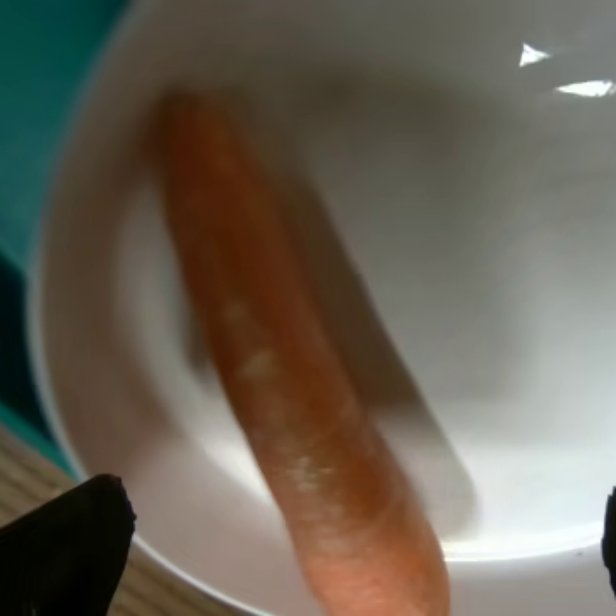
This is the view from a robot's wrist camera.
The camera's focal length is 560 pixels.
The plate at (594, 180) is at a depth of 97 mm.
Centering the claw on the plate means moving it 40 mm right and 50 mm up.
